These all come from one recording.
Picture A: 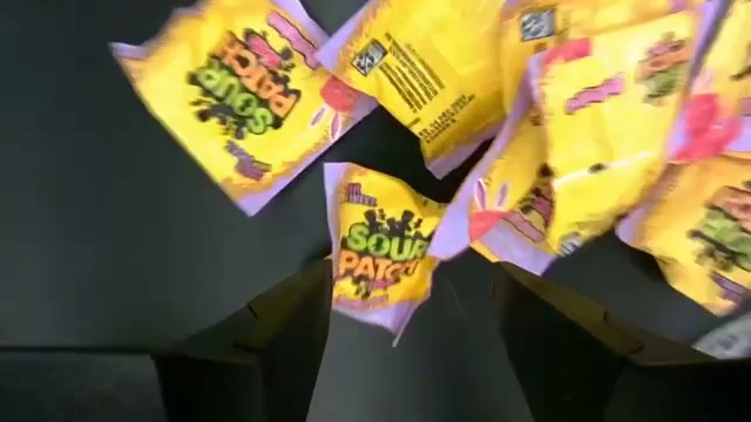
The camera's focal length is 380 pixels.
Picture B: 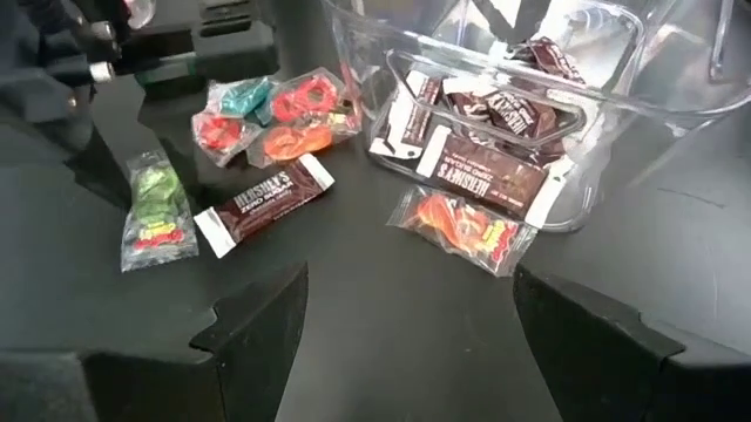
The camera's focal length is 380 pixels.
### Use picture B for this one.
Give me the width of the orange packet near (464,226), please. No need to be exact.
0.03m

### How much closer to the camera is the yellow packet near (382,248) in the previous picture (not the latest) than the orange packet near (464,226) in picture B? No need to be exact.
0.06m

